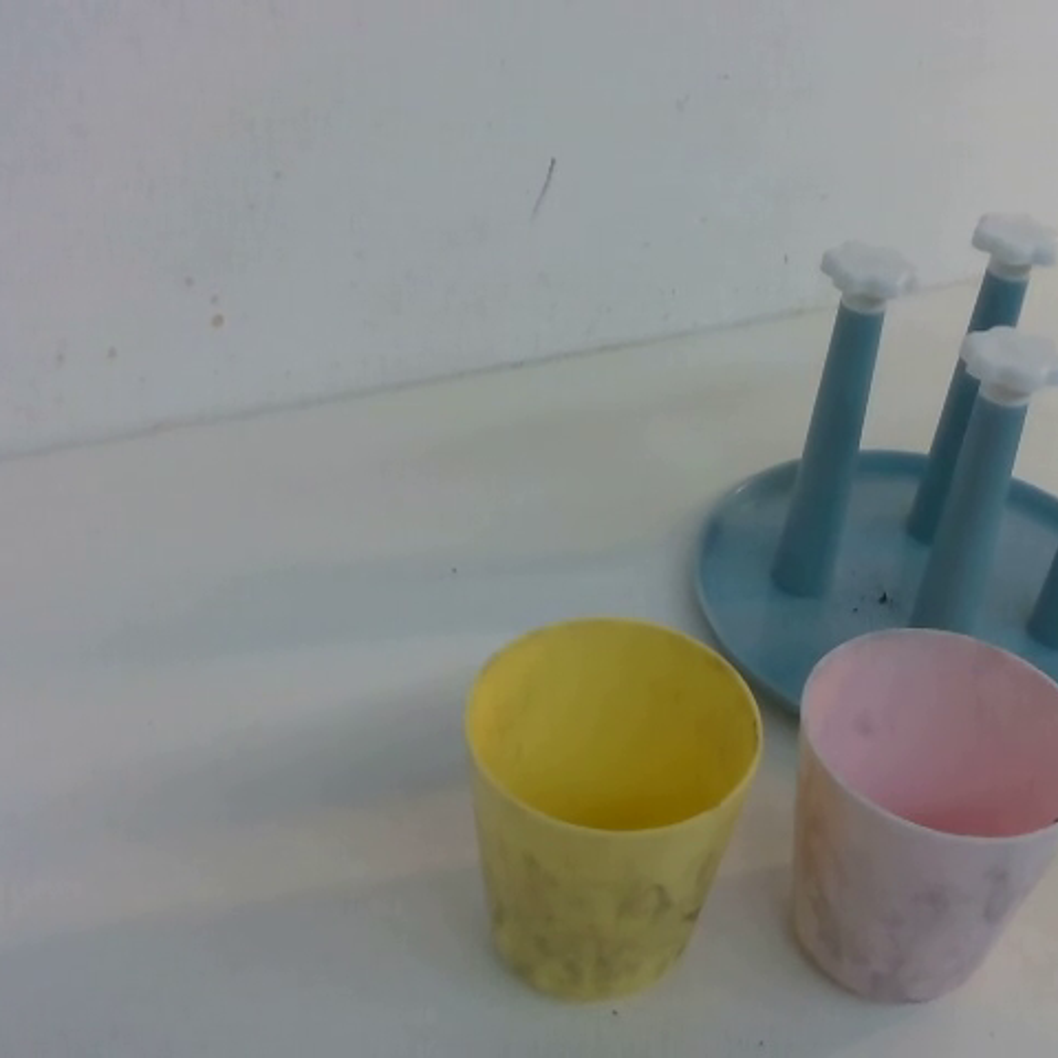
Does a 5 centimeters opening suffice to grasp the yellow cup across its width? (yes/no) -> No.
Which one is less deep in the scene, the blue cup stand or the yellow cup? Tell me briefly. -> The yellow cup is in front.
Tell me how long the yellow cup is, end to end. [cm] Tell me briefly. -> It's about 10.0 centimeters long.
